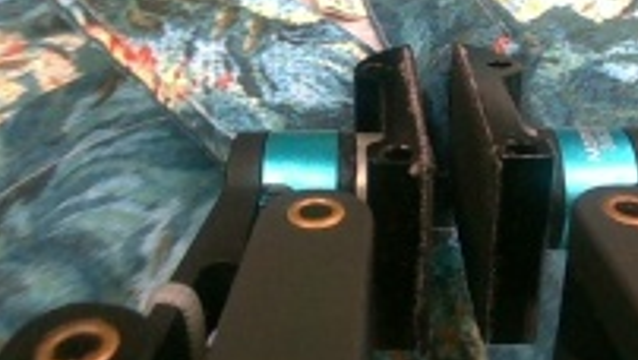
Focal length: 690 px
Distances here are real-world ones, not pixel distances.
[INFO] distance from point (165, 235) to point (478, 150): 80 mm
[INFO] range to point (478, 150): 89 mm
[INFO] additional distance point (529, 273) beyond point (279, 304): 25 mm
[INFO] far object point (475, 216) vs point (165, 235): point (165, 235)
[INFO] point (317, 26) range from camera: 176 mm
[INFO] depth at point (102, 121): 167 mm
